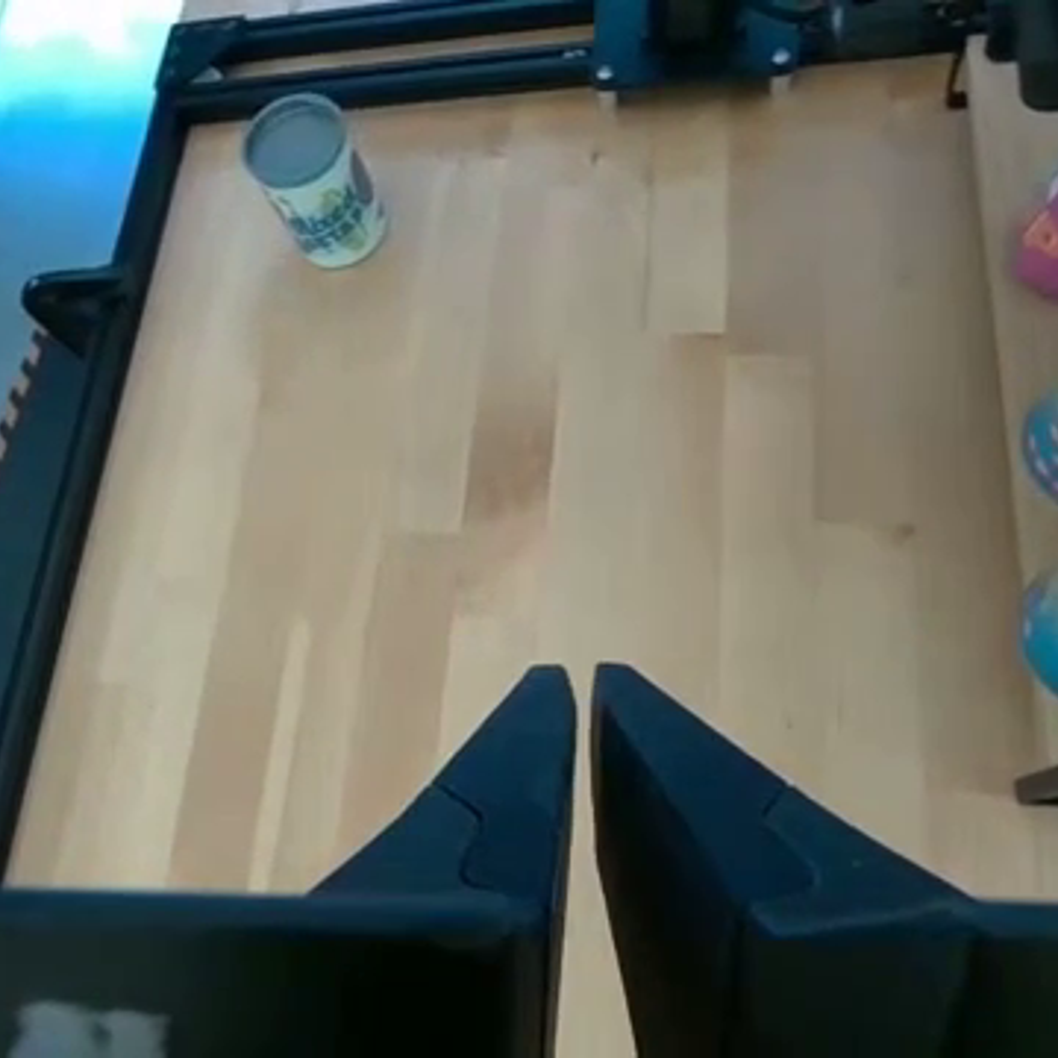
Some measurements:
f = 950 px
To grasp the round grey-topped can at pixel (304,160), what opening width is needed? Measure in millimetres. Just the number.
57

